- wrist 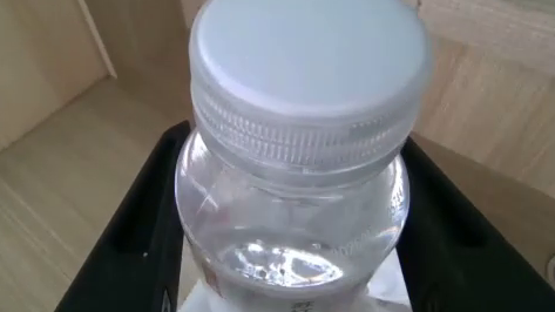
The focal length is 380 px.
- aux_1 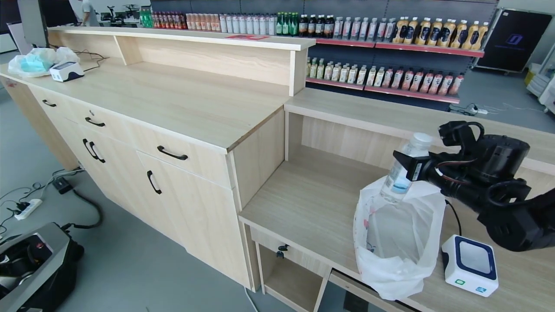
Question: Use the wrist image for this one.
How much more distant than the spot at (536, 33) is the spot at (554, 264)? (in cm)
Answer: 19.2

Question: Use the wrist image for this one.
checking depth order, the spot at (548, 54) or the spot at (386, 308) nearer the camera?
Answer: spot at (548, 54)

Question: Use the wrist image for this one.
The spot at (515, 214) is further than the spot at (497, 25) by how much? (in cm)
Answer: 21.4

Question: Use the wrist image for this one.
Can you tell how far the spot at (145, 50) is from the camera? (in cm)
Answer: 53.0

